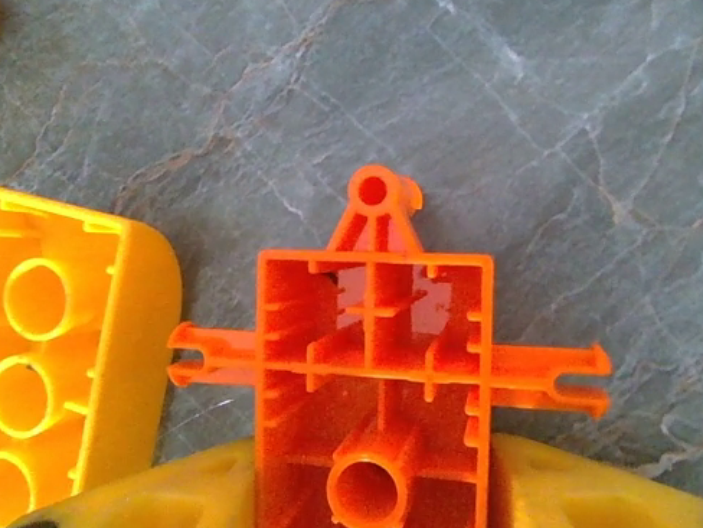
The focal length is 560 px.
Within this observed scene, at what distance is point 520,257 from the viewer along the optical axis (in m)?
0.091

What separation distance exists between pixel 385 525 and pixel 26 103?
4.20 inches

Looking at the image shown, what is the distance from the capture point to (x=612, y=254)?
0.284 ft

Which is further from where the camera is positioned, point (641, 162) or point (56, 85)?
point (56, 85)

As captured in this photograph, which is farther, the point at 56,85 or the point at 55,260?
the point at 56,85

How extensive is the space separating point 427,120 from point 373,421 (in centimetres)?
5.0

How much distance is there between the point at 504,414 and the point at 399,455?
0.084 ft

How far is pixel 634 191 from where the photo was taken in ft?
0.280

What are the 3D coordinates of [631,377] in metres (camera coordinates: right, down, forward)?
(0.044, 0.018, 0.086)

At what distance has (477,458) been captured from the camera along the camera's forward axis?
0.241 ft

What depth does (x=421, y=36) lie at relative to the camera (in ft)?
0.309

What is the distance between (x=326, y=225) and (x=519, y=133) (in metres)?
0.036

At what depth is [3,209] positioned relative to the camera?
95mm

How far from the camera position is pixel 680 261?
3.30 inches

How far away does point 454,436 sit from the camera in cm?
8.5

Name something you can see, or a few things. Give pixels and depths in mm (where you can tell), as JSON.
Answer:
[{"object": "orange lego", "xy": [373, 342], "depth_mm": 73}, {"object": "yellow lego", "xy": [38, 342]}]

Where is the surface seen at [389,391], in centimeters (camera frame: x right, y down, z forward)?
(0.6, 1.8, 8.1)

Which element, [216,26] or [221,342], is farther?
[216,26]
